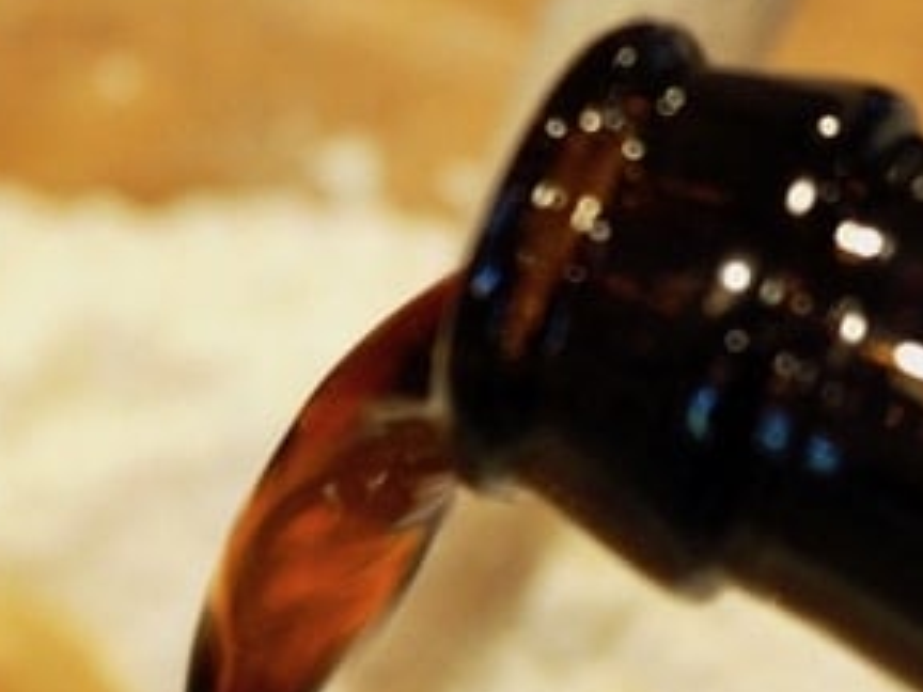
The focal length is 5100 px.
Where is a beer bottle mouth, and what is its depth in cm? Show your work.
Location: (652, 286)
Opposite edges: (568, 510), (741, 75)
Apparent size = √((741 − 568)² + (510 − 75)²) = 468 px
Actual size ≈ 2.7 cm
Distance from the camera = focal length × actual size ÷ apparent size = 5100 × 2.7 ÷ 468 = 29.4 cm
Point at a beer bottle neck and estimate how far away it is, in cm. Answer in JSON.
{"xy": [806, 334], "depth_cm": 29.2}
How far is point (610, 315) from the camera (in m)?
0.296
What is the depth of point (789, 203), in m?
0.295
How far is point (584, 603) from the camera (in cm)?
42.9
